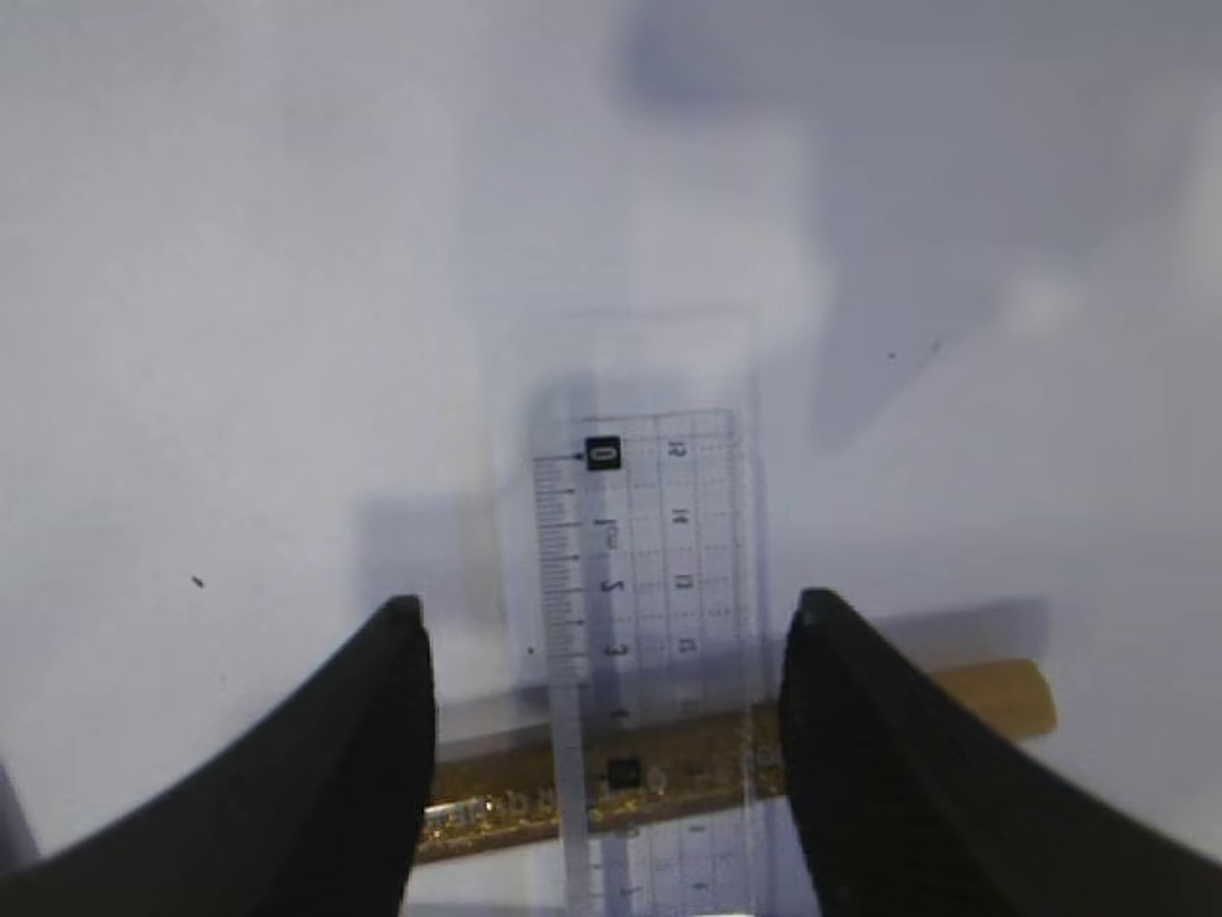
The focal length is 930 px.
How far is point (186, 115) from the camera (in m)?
0.138
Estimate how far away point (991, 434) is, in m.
0.153
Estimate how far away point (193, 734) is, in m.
0.156
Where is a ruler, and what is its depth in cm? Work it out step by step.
Location: (652, 639)
Opposite edges: (548, 674), (752, 658)
Size in the image = √((752 − 548)² + (674 − 658)²) = 205 px
True size ≈ 3.4 cm
Depth = focal length × true size / size in the image = 930 × 3.4 / 205 = 15.4 cm
